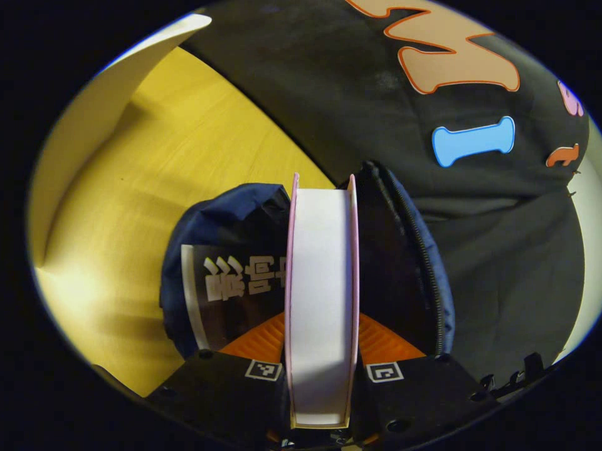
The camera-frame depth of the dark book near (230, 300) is 0.19 m.
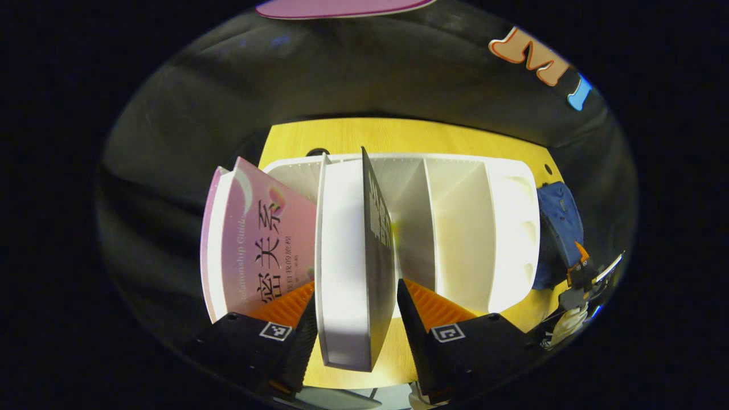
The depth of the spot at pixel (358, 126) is 0.40 m.
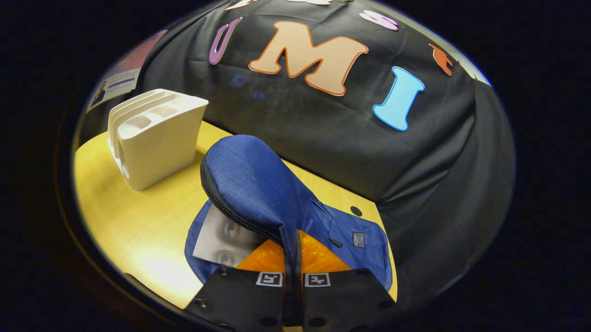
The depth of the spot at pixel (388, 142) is 0.50 m.
